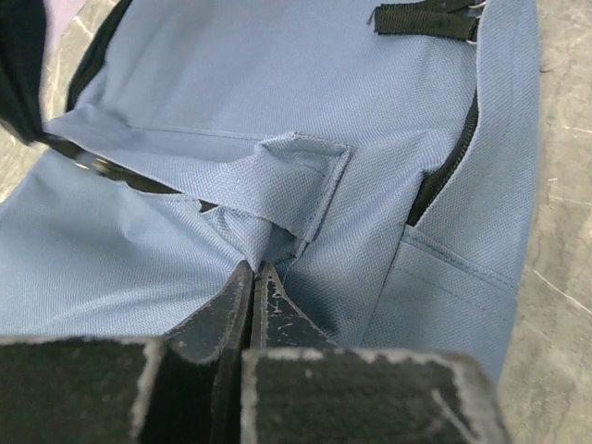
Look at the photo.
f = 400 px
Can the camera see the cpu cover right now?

no

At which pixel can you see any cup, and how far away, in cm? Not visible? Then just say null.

null

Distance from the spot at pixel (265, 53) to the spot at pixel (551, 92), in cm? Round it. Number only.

17

